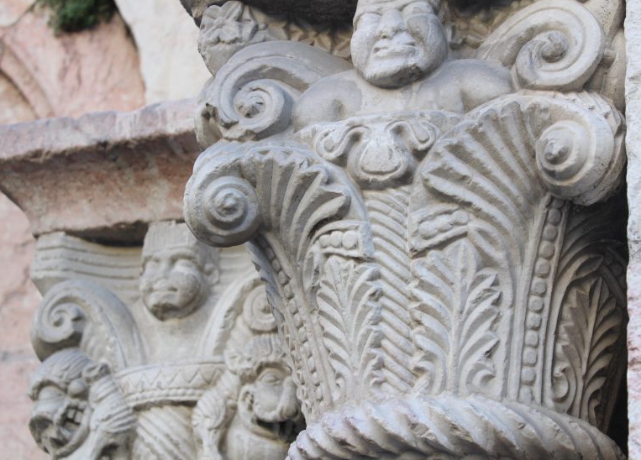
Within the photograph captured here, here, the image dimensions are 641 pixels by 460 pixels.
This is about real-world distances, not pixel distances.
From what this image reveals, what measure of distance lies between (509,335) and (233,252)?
108 centimetres

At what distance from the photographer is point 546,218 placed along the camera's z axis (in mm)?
2340

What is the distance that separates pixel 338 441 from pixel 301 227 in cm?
33

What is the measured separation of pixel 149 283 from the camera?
3257 mm

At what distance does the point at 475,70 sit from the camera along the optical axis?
8.03 ft

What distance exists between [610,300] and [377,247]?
349 mm

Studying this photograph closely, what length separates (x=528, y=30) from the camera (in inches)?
96.0

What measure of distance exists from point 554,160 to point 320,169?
0.34m

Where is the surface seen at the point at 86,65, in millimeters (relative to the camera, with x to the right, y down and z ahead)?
(-577, -406, 4133)

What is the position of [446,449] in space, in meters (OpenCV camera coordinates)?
(0.17, 0.29, 2.23)

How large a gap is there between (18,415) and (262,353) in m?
1.03

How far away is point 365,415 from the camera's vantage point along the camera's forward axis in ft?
7.48

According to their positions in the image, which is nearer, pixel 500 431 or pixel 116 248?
pixel 500 431

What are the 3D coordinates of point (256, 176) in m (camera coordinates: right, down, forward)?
(-0.09, -0.08, 2.46)

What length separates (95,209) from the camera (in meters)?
3.40

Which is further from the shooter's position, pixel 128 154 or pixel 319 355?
pixel 128 154

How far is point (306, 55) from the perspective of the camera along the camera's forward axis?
2.63 metres

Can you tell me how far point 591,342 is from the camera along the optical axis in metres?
2.40

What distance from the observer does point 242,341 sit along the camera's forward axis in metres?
3.17

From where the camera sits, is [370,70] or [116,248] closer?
[370,70]

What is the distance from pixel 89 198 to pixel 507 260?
4.23 ft
